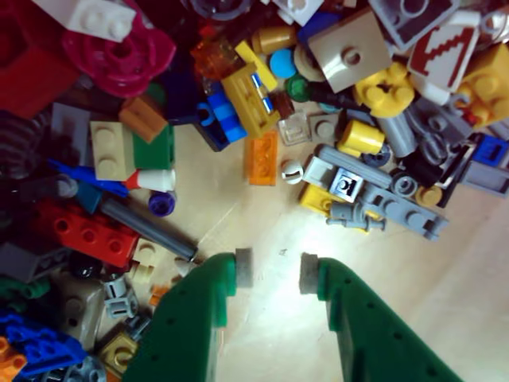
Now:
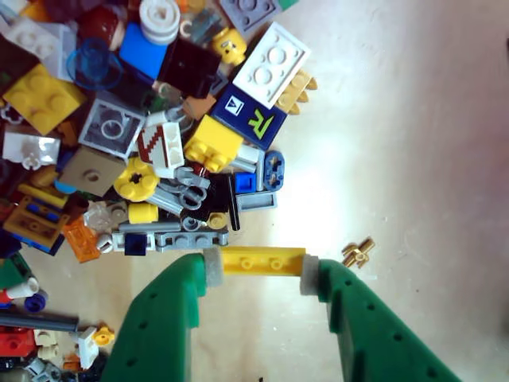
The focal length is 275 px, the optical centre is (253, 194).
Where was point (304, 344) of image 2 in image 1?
out of view
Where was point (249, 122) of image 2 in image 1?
out of view
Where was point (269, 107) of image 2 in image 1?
out of view
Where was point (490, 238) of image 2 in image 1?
out of view
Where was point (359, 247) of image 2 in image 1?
out of view
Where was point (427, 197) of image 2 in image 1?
out of view
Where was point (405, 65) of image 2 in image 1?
out of view
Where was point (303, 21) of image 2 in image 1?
out of view
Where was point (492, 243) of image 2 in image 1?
out of view
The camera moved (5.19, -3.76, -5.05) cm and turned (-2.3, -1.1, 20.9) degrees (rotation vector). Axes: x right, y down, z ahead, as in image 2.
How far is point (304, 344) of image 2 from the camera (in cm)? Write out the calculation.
Same point in image 1: out of view, so can't triangulate
Depth by eye: about 15.4 cm
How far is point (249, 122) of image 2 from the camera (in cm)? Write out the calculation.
Same point in image 1: out of view, so can't triangulate
Depth by eye: about 9.9 cm
